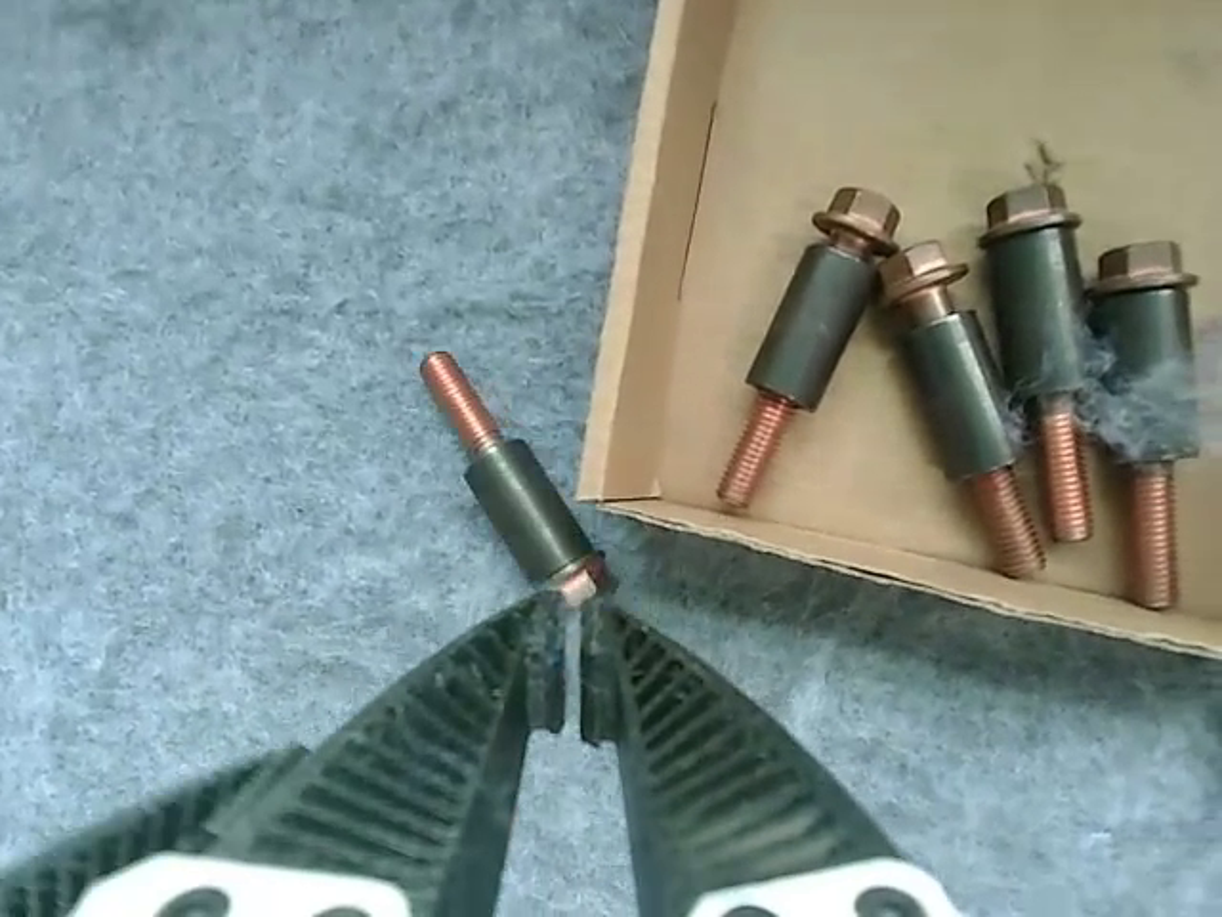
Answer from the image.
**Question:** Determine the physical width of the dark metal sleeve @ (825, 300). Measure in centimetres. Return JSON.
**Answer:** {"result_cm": 1.7}

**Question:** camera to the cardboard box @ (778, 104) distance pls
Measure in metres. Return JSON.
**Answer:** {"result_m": 0.209}

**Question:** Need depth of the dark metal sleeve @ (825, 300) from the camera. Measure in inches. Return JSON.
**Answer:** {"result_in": 7.4}

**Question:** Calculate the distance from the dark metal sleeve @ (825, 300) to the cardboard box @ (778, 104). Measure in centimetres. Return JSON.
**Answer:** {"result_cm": 5.5}

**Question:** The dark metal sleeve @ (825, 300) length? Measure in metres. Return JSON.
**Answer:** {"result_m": 0.033}

